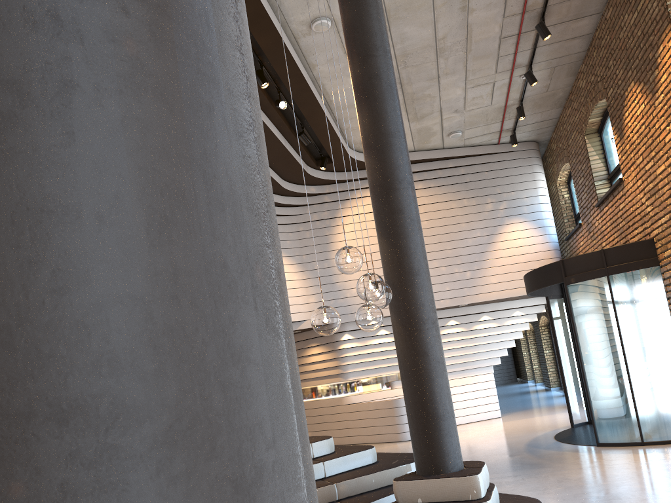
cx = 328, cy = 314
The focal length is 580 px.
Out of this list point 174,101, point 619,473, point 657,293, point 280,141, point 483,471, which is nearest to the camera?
point 174,101

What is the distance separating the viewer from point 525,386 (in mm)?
24344

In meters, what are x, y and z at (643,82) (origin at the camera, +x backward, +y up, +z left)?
(-7.34, 2.95, -4.00)

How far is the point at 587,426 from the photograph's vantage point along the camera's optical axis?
10433 mm

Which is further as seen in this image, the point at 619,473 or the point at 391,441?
the point at 391,441

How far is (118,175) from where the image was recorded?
26 cm

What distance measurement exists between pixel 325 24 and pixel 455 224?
6269 mm

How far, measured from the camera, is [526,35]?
28.3ft

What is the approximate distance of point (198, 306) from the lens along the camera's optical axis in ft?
0.93

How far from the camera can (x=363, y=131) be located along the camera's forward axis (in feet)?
15.8

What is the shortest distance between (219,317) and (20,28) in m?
0.15

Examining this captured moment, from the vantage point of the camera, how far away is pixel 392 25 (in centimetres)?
786

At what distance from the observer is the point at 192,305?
0.28 meters

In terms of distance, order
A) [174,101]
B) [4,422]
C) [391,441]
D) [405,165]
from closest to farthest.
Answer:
1. [4,422]
2. [174,101]
3. [405,165]
4. [391,441]

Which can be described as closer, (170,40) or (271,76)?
(170,40)

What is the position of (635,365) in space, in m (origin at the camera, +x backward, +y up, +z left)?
(-7.97, -0.71, -4.23)

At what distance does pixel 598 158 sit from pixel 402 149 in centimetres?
715

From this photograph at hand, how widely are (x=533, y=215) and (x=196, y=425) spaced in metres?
13.6

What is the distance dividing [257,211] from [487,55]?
9865mm

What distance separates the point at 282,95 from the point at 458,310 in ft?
21.3

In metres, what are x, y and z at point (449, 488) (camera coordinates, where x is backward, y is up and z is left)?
(-4.23, -1.28, -0.88)

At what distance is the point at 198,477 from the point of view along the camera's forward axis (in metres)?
0.27
